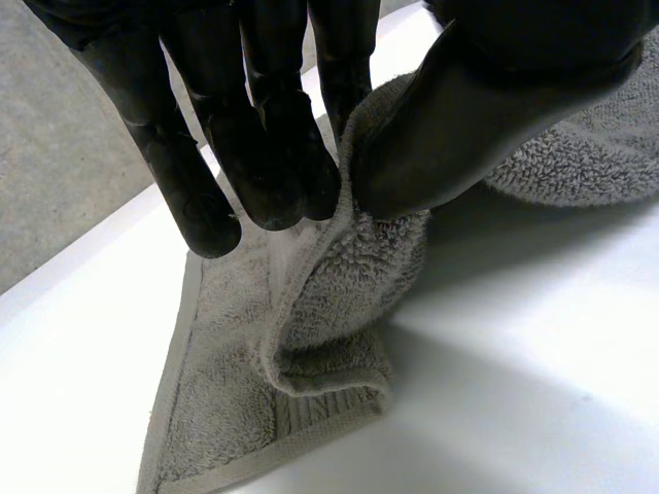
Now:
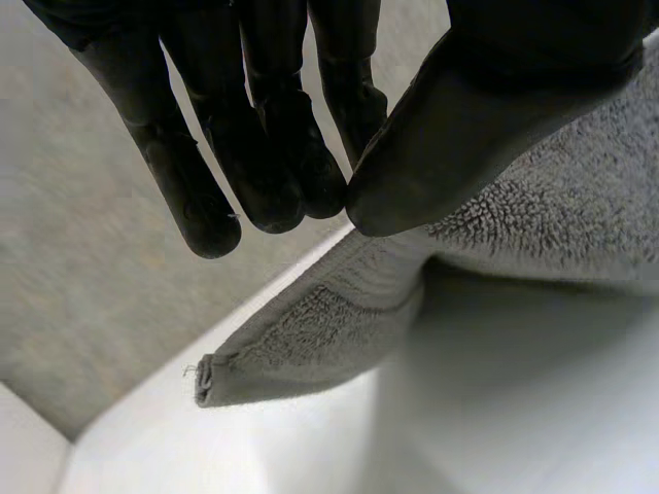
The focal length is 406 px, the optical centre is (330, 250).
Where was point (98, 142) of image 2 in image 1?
out of view
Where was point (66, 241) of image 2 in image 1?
out of view
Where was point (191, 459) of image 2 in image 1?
out of view
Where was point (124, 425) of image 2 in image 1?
out of view
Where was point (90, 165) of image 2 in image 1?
out of view
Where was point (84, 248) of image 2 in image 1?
out of view
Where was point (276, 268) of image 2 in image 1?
[70, 231]
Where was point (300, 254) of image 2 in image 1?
[101, 214]
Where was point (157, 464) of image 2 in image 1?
out of view
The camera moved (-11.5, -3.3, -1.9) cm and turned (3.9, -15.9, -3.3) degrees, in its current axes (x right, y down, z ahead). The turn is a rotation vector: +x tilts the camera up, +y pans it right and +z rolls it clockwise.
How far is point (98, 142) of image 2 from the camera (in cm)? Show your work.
Same point in image 1: out of view, so can't triangulate
Estimated depth: about 57.6 cm
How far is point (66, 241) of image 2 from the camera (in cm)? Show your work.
Same point in image 1: out of view, so can't triangulate
Estimated depth: about 57.6 cm
